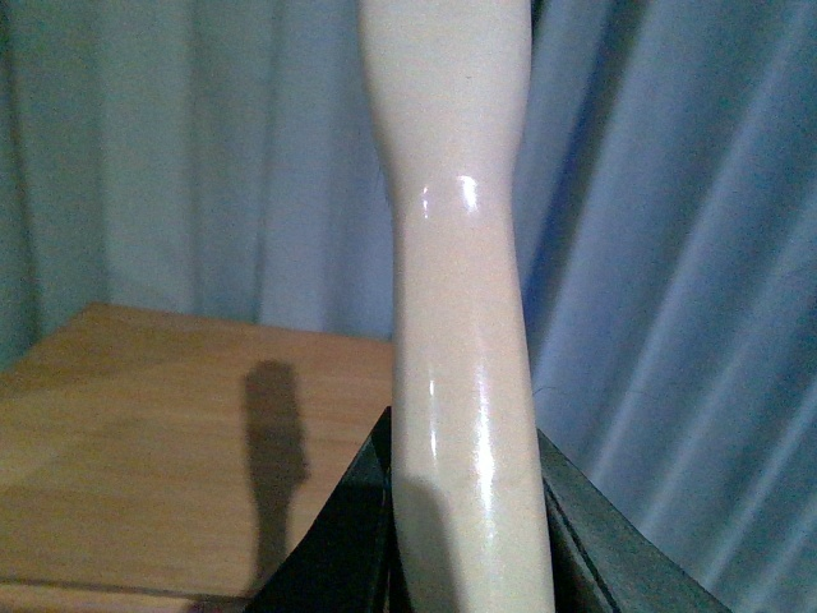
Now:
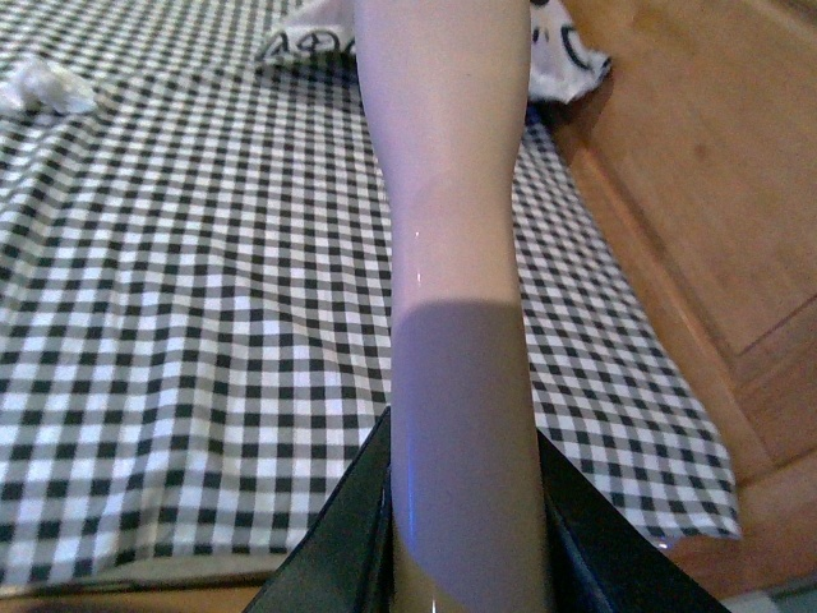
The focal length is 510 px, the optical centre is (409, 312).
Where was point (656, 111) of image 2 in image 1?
hidden
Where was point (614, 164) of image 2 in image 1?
hidden
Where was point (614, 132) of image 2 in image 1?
hidden
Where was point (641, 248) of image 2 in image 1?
hidden
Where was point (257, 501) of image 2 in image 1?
out of view
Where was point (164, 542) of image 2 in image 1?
out of view
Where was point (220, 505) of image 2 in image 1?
out of view
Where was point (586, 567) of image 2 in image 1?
on the gripper
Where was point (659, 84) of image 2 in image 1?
hidden
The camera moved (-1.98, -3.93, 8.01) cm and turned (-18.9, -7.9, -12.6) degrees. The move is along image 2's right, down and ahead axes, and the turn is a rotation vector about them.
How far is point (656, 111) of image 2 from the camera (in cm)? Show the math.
Same point in image 1: hidden, so can't triangulate
Depth ≈ 54.9 cm
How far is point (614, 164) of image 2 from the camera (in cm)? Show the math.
Same point in image 1: hidden, so can't triangulate
Depth ≈ 59.9 cm
